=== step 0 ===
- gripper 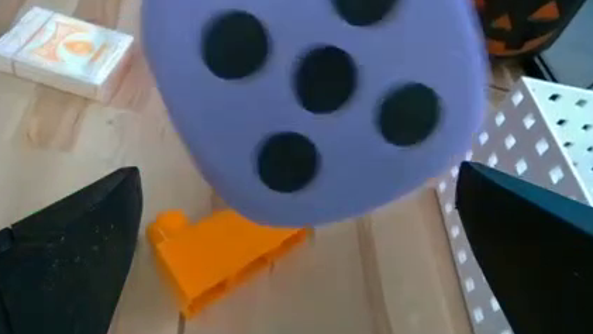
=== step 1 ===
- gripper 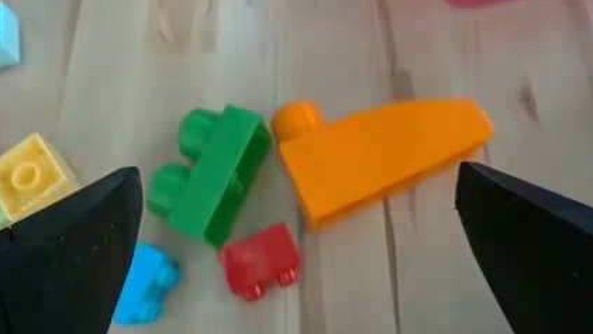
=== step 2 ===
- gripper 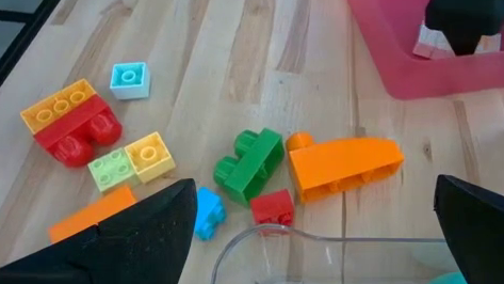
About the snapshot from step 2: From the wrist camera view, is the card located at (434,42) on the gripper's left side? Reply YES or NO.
NO

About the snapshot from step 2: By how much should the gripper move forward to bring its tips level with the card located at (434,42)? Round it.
31 cm

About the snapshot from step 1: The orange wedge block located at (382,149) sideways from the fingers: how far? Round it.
4 cm to the right

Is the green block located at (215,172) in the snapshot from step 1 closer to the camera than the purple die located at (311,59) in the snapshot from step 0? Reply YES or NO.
NO

